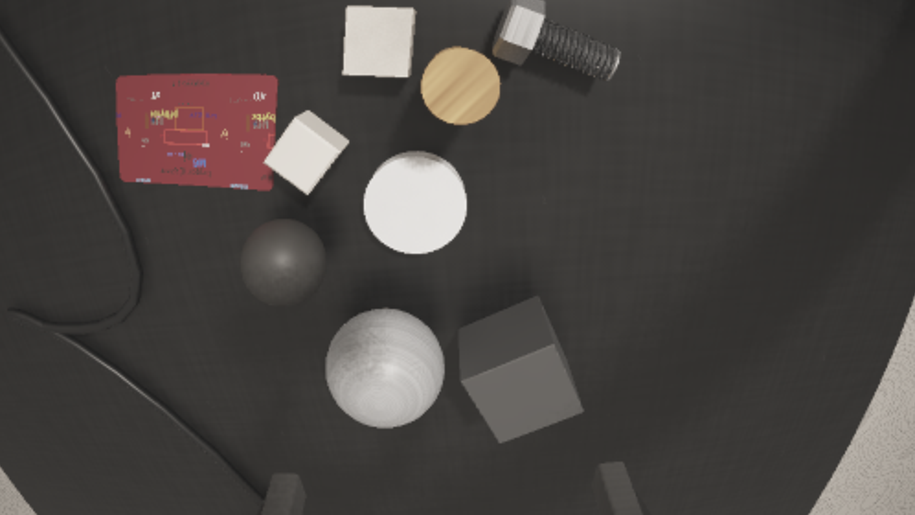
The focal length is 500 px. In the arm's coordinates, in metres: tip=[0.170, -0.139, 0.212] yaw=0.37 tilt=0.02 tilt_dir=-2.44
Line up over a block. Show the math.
Block: pixel (517, 370)
Going straight down, the gripper lands at: (445, 236)
Offset right in the picture ~ 0.030 m
Offset up in the picture ~ -0.050 m
Picture right, in the arm's axes = (cos(yaw), sin(yaw)) = (cos(0.37), sin(0.37)) = (0.932, 0.362)
Picture up, in the arm's axes = (-sin(yaw), cos(yaw)) = (-0.362, 0.932)
Move = offset right * picture right + offset up * picture up = 0.030 * (0.932, 0.362) + (-0.050) * (-0.362, 0.932) = (0.046, -0.036) m
Target = tip + move = (0.170, -0.139) + (0.046, -0.036) = (0.216, -0.175) m
Length of the move = sqrt(0.046**2 + (-0.036)**2) = 0.058 m
Already lined up (within 0.02 m)? 0.058 >= 0.02, so no
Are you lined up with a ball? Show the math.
Ball: pixel (384, 368)
Going straight down, the gripper lands at: (445, 236)
Offset right in the picture ~ -0.027 m
Offset up in the picture ~ -0.042 m
Picture right, in the arm's axes = (cos(yaw), sin(yaw)) = (cos(0.37), sin(0.37)) = (0.932, 0.362)
Picture up, in the arm's axes = (-sin(yaw), cos(yaw)) = (-0.362, 0.932)
Move = offset right * picture right + offset up * picture up = -0.027 * (0.932, 0.362) + (-0.042) * (-0.362, 0.932) = (-0.010, -0.049) m
Target = tip + move = (0.170, -0.139) + (-0.010, -0.049) = (0.160, -0.188) m
Length of the move = sqrt((-0.010)**2 + (-0.049)**2) = 0.050 m
Lined up (within 0.02 m)? 0.050 >= 0.02, so no
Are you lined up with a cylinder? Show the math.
Cylinder: pixel (460, 85)
Going straight down, the gripper lands at: (445, 236)
Offset right in the picture ~ 0.006 m
Offset up in the picture ~ 0.071 m
Picture right, in the arm's axes = (cos(yaw), sin(yaw)) = (cos(0.37), sin(0.37)) = (0.932, 0.362)
Picture up, in the arm's axes = (-sin(yaw), cos(yaw)) = (-0.362, 0.932)
Move = offset right * picture right + offset up * picture up = 0.006 * (0.932, 0.362) + 0.071 * (-0.362, 0.932) = (-0.020, 0.068) m
Target = tip + move = (0.170, -0.139) + (-0.020, 0.068) = (0.150, -0.071) m
Length of the move = sqrt((-0.020)**2 + 0.068**2) = 0.071 m
Lined up (within 0.02 m)? 0.071 >= 0.02, so no
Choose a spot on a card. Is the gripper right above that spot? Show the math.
Card: pixel (197, 129)
Going straight down, the gripper lands at: (445, 236)
Offset right in the picture ~ -0.113 m
Offset up in the picture ~ 0.057 m
Picture right, in the arm's axes = (cos(yaw), sin(yaw)) = (cos(0.37), sin(0.37)) = (0.932, 0.362)
Picture up, in the arm's axes = (-sin(yaw), cos(yaw)) = (-0.362, 0.932)
Move = offset right * picture right + offset up * picture up = -0.113 * (0.932, 0.362) + 0.057 * (-0.362, 0.932) = (-0.126, 0.012) m
Target = tip + move = (0.170, -0.139) + (-0.126, 0.012) = (0.044, -0.127) m
Length of the move = sqrt((-0.126)**2 + 0.012**2) = 0.127 m
Lined up (within 0.02 m)? 0.127 >= 0.02, so no
